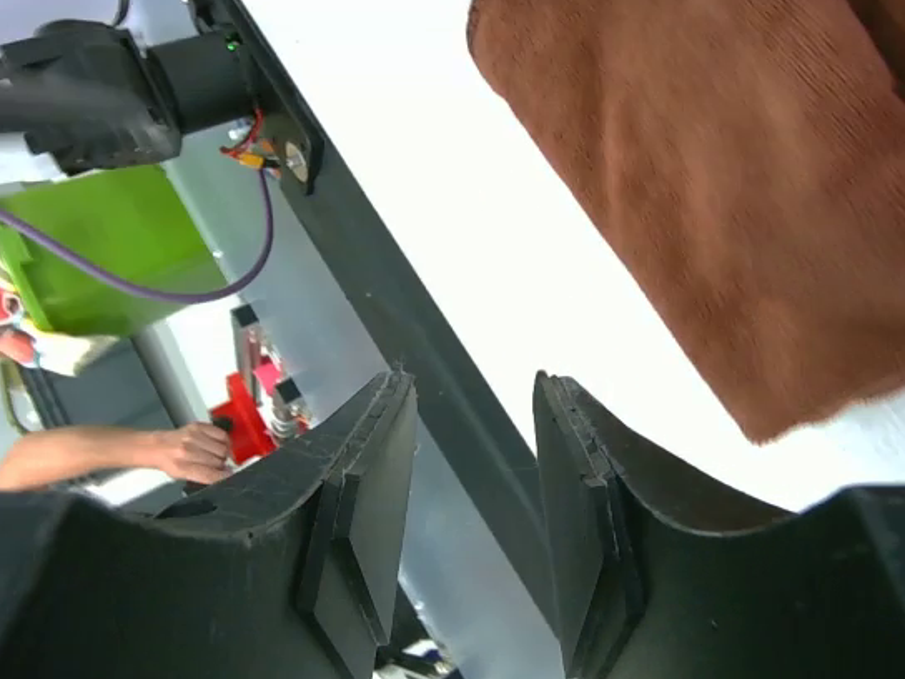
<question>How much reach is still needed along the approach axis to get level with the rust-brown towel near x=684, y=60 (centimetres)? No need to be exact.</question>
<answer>Roughly 6 cm ahead of the tips.</answer>
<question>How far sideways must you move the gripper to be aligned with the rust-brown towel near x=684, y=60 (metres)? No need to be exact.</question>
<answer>0.05 m right or so.</answer>
